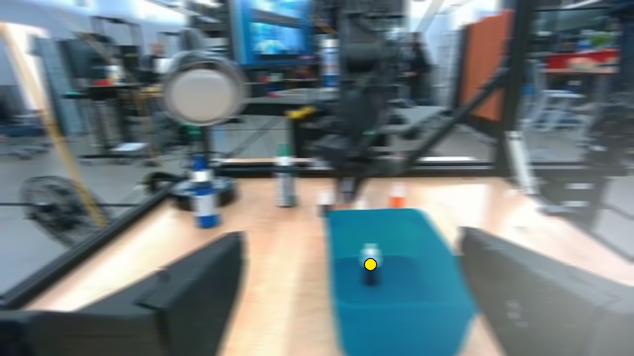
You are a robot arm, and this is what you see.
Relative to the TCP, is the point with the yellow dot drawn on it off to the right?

Yes

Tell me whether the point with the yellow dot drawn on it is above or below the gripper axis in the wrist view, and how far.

16.9 centimetres down

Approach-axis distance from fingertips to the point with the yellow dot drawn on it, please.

22.9 centimetres

